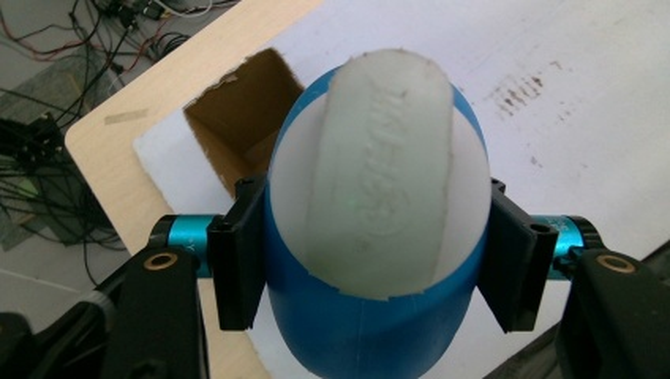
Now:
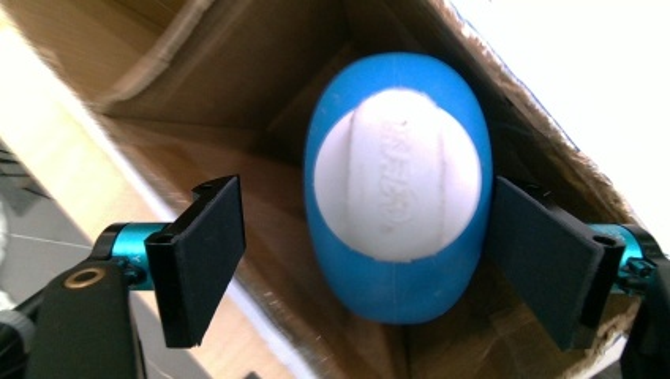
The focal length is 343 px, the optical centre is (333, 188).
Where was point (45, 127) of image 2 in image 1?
[129, 187]
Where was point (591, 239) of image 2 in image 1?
on the gripper
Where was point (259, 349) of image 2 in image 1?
[253, 358]
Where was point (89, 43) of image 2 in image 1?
[225, 169]
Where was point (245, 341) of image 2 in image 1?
[244, 352]
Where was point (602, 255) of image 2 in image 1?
on the gripper
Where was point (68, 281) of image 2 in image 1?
on the gripper
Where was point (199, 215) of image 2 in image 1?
on the gripper
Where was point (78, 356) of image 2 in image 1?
on the gripper
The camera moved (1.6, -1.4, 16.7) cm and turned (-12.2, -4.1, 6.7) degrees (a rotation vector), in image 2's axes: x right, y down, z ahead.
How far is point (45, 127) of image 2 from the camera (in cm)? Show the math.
Match in image 1: (129, 187)
Lens distortion: small
Corrected for the turn = (129, 187) rotated by (12.2, 4.1, -6.7) degrees = (155, 137)
Disparity in x = 155 − 45 = 110 px
Pixels from centre = 155 − 333 = -178 px
Depth = (focal length × move right − pixels from centre × move ahead) ÷ disparity = (343 × 1.6 − (-178) × 16.7) ÷ 110 = (548.8 − (-2972.6)) ÷ 110 = 3521.4 ÷ 110 = 32.0 cm
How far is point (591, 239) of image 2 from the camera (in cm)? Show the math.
Match in image 1: it moves with the camera, so can't triangulate
Depth ≈ 6.5 cm
